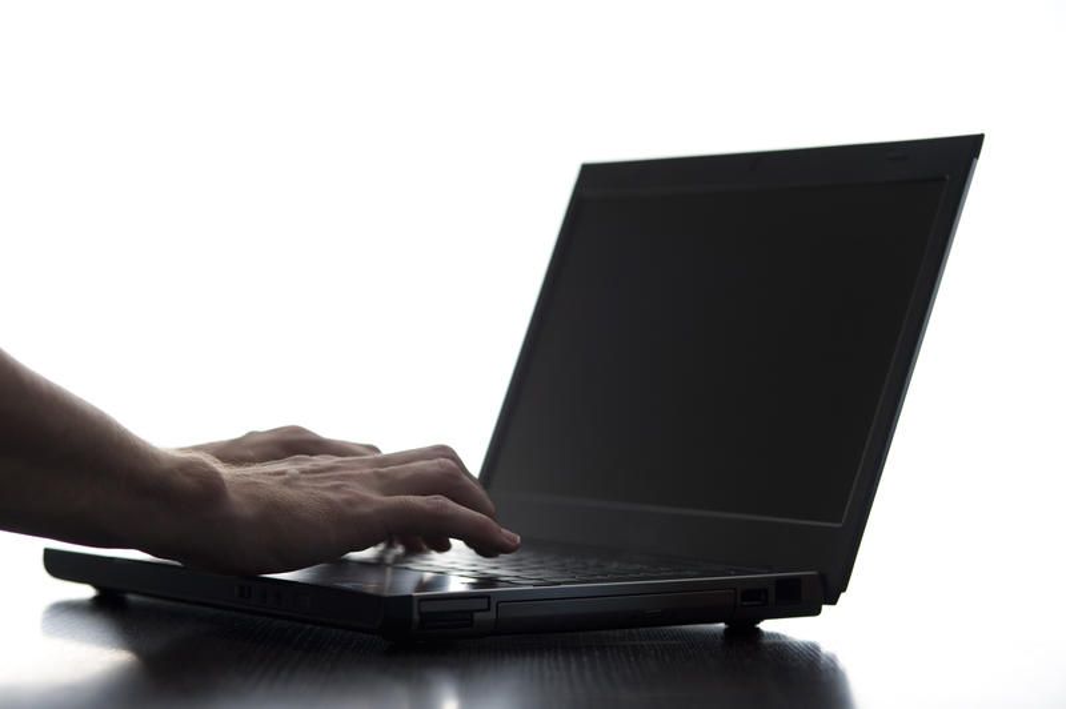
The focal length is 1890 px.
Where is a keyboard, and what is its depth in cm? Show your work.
Location: (556, 564)
Endpoints: (377, 561), (750, 569)
Size in pixels = sqrt((750 - 377)^2 + (569 - 561)^2) = 373 px
True size: about 15.0 cm
Depth = focal length * true size / size in pixels = 1890 * 15.0 / 373 = 76.0 cm
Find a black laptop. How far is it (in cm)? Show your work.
Location: (670, 409)
Endpoints: (104, 589), (977, 149)
Size in pixels = sqrt((977 - 104)^2 + (589 - 149)^2) = 978 px
True size: about 44.0 cm
Depth = focal length * true size / size in pixels = 1890 * 44.0 / 978 = 85.0 cm
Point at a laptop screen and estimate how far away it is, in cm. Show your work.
Location: (716, 348)
Endpoints: (492, 480), (940, 200)
Size in pixels = sqrt((940 - 492)^2 + (480 - 200)^2) = 528 px
True size: about 24.5 cm
Depth = focal length * true size / size in pixels = 1890 * 24.5 / 528 = 87.7 cm
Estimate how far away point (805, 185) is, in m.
0.887
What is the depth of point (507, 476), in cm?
93.3
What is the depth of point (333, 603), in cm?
65.0
